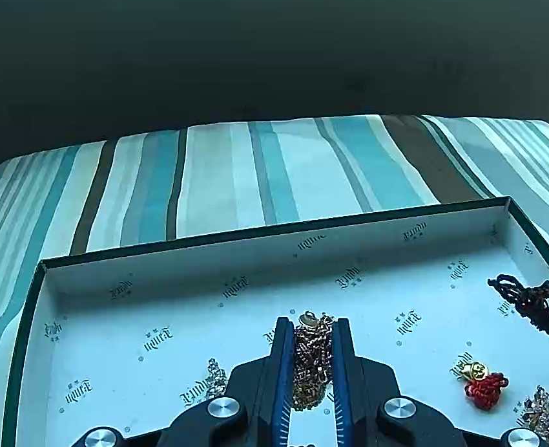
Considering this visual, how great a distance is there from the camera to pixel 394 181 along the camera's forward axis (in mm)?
338

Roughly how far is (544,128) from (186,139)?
463 mm

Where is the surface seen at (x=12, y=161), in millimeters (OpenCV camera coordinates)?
(-327, -78, 412)

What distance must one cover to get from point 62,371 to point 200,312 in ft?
0.32

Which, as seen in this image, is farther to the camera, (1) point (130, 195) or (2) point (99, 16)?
(2) point (99, 16)

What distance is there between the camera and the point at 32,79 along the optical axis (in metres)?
0.56

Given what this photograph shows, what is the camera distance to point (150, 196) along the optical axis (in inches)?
13.43

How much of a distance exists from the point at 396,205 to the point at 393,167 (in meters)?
0.06

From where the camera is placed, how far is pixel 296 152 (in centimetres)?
36.2

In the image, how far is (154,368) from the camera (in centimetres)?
21.0

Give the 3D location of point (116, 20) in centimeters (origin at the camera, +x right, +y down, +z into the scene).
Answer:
(-25.2, -31.4, 52.7)

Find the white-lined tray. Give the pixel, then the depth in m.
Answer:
[107,308], 0.241 m

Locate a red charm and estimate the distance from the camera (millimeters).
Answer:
[485,385], 179 millimeters

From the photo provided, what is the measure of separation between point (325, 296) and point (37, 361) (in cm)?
18.4

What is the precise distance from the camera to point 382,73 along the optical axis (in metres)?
0.66

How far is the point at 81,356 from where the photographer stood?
214 millimetres

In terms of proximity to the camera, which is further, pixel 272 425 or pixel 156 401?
pixel 156 401

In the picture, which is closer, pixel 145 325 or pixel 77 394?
pixel 77 394

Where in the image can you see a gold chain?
(312, 356)

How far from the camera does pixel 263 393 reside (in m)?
0.09
